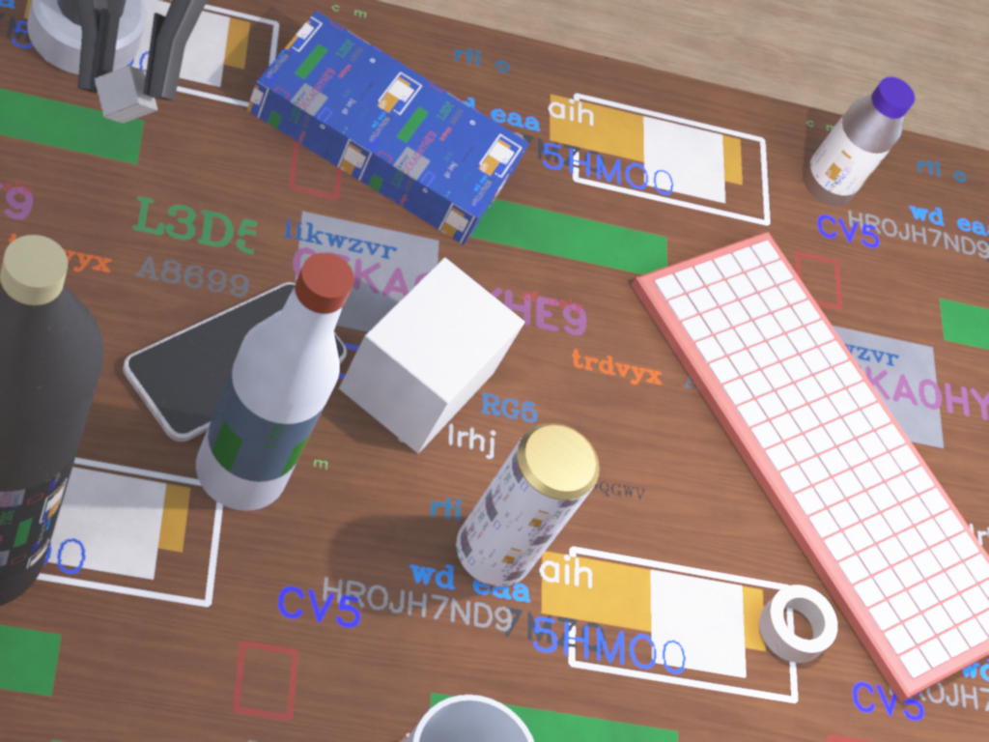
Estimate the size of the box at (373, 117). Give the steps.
True span ≈ 18.8 cm
Edges: (276, 57), (497, 195)
Span in the image = √((497 - 276)² + (195 - 57)²) = 261 px
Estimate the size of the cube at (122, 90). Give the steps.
True span ≈ 2.4 cm
Edges: (116, 71), (133, 118)
Span in the image = √((133 - 116)² + (118 - 71)²) = 50 px
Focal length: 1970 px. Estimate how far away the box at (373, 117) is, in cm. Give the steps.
Distance = focal length × true span / span in the image = 1970 × 18.8 / 261 = 141.9 cm
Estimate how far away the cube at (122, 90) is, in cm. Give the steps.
Distance = focal length × true span / span in the image = 1970 × 2.4 / 50 = 94.6 cm
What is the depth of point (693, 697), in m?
1.30
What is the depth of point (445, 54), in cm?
152.1
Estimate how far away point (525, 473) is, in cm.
118.8
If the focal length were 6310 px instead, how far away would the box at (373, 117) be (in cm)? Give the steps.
Distance = focal length × true span / span in the image = 6310 × 18.8 / 261 = 454.5 cm
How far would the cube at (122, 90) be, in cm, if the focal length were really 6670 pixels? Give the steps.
Distance = focal length × true span / span in the image = 6670 × 2.4 / 50 = 320.2 cm
